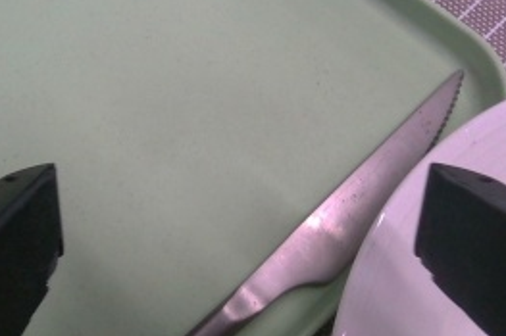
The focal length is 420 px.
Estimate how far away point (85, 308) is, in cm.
15.6
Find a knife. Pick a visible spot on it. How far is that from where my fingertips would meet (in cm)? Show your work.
Where the fingertips would meet: pixel (232, 183), depth ~ 11.2 cm
Knife: pixel (330, 246), depth ~ 15.0 cm
Ahead = object depth - fingertip depth = 15.0 - 11.2 = 3.8 cm
Right of the fingertips ~ 3.8 cm
Down from the fingertips ~ 2.5 cm
Straight-line distance = sqrt(ahead**2 + right**2 + down**2) = sqrt(3.8**2 + 3.8**2 + 2.5**2) = 5.9 cm
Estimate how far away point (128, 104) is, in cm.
17.8
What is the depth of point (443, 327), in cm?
11.8
